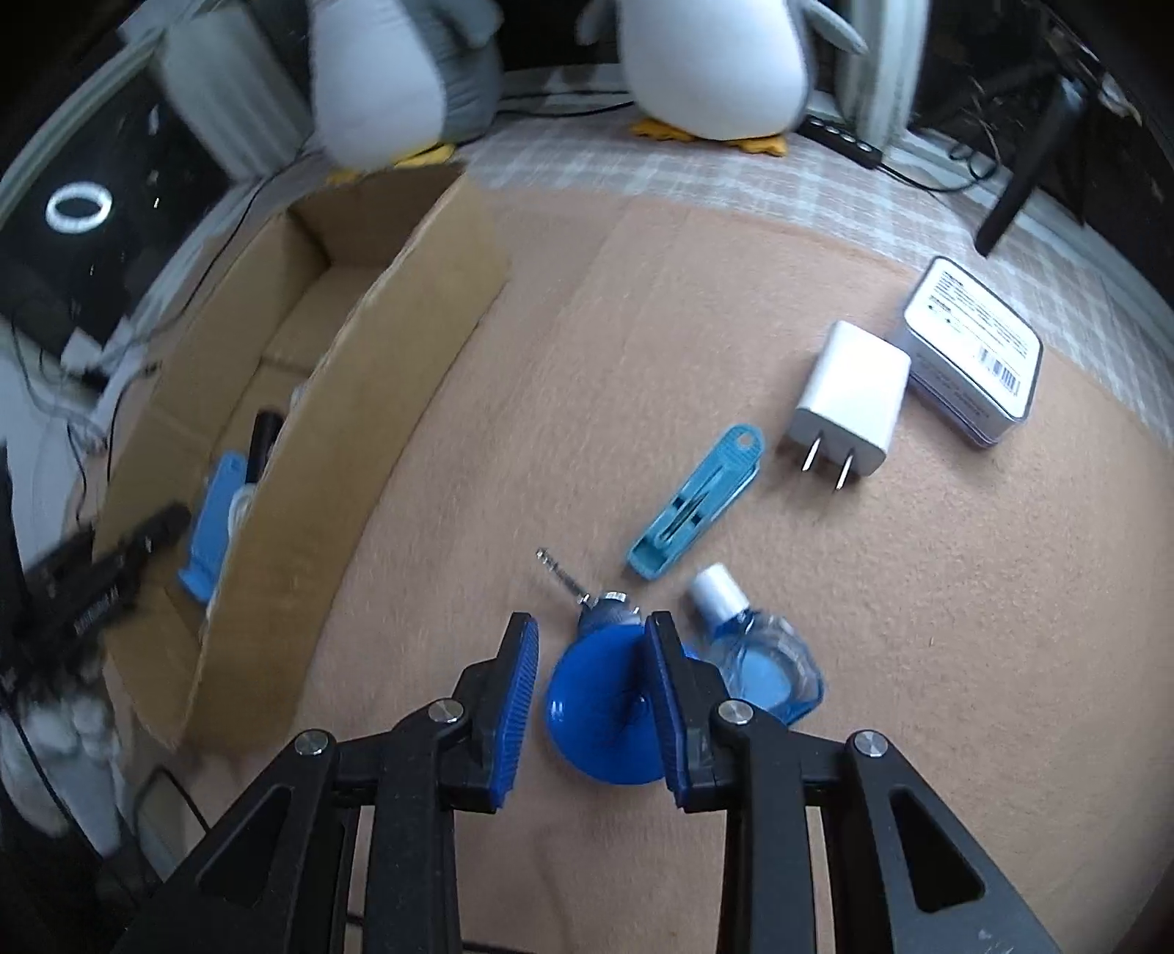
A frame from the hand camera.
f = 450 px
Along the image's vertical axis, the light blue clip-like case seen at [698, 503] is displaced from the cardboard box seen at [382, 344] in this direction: down.
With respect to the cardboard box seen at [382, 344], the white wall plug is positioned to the right in the frame.
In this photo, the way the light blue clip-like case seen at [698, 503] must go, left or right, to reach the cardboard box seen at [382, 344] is left.
